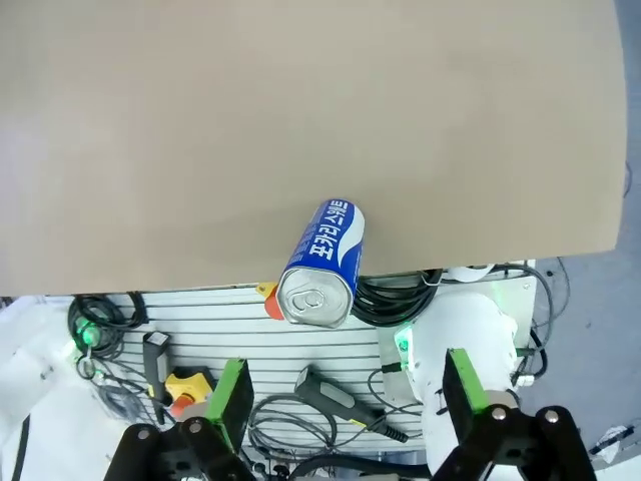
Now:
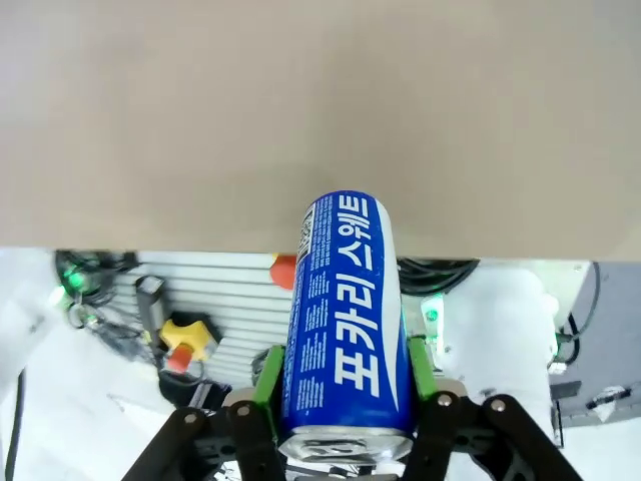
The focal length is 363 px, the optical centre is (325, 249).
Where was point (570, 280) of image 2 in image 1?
[522, 299]
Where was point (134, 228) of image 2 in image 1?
[156, 268]
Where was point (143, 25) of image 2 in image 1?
[177, 108]
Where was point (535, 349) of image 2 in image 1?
[494, 353]
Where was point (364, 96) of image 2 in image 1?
[325, 154]
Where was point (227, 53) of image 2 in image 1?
[236, 129]
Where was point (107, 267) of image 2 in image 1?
[117, 323]
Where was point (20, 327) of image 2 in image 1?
[31, 371]
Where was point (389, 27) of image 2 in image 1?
[337, 107]
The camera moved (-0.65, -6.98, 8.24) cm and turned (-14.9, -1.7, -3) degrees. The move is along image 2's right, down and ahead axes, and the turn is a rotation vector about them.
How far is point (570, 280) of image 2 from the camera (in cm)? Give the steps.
In image 1: (522, 299)
Lens distortion: too large to triangulate
Estimated depth ≈ 36.6 cm
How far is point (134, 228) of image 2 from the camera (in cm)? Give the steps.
In image 1: (156, 268)
Lens distortion: too large to triangulate
Estimated depth ≈ 30.0 cm
